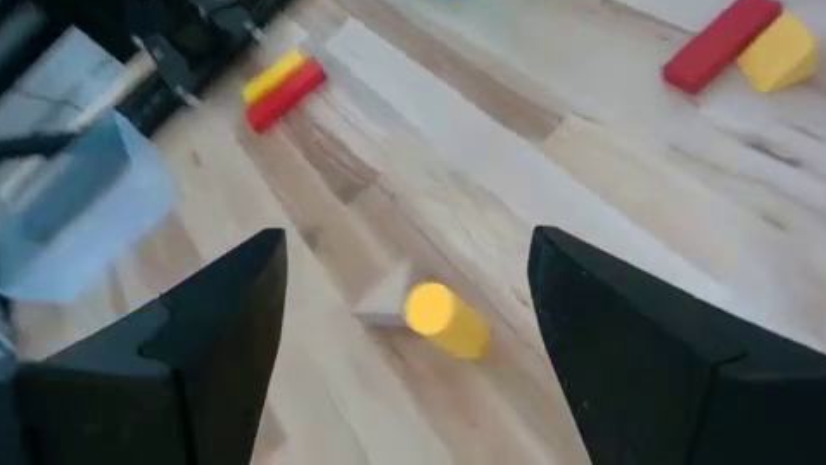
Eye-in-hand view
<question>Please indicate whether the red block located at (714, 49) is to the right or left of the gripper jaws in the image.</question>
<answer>Right</answer>
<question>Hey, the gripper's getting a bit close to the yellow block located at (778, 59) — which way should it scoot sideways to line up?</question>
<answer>Right</answer>
